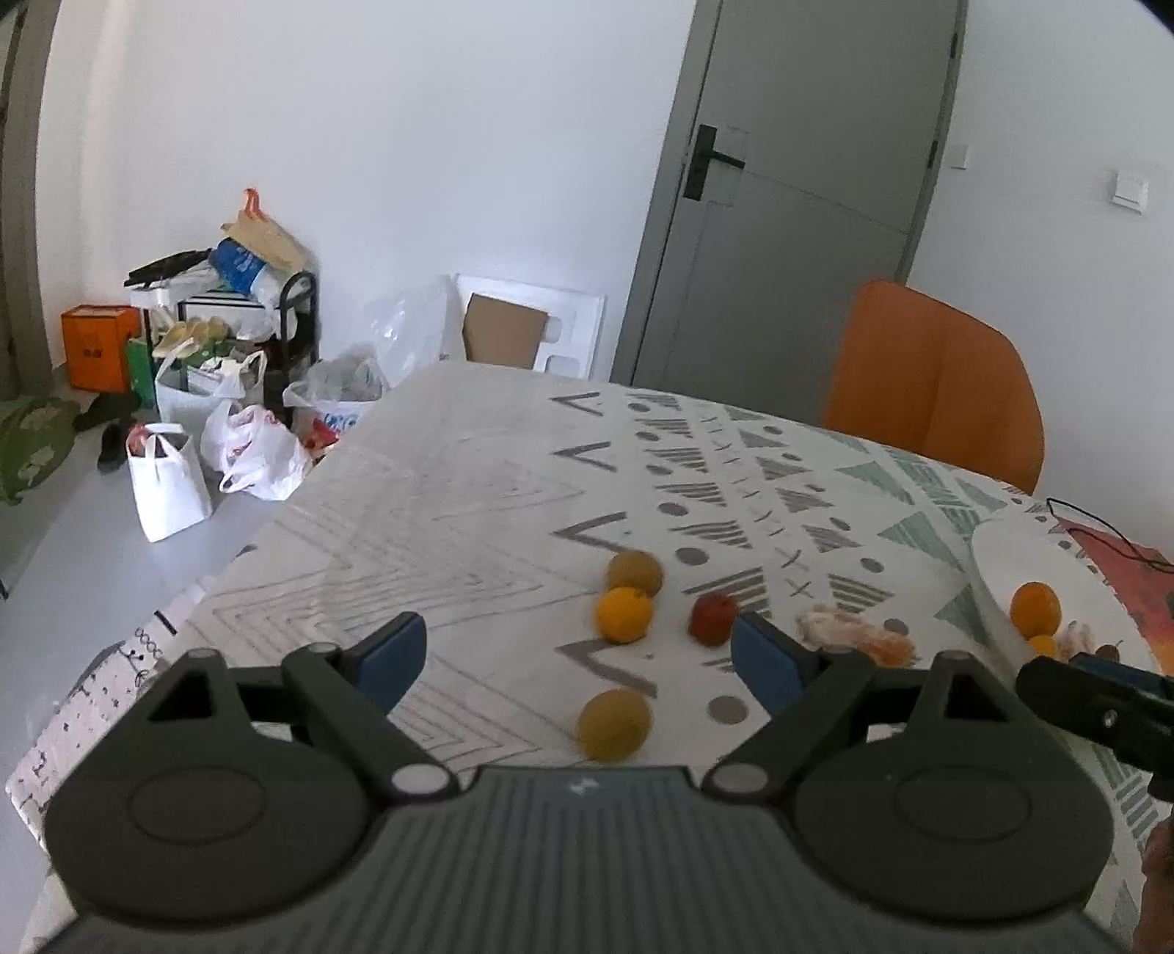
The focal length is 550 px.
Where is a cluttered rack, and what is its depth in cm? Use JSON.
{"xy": [232, 303], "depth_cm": 139.4}
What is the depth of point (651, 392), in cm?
48.6
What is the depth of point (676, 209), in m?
1.446
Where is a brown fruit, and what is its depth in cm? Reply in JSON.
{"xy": [635, 573], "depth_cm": 25.4}
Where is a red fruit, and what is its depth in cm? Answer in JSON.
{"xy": [714, 618], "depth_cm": 24.5}
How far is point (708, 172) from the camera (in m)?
1.381
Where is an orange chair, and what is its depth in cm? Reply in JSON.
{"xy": [932, 382], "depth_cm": 74.0}
